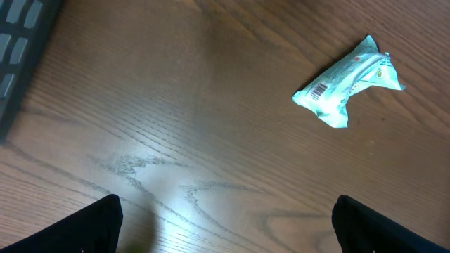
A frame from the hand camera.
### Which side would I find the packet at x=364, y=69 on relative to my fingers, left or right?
right

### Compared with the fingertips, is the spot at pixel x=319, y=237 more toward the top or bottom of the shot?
bottom

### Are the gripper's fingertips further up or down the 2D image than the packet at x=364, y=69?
down

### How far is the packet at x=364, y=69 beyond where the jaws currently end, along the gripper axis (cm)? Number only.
19.4

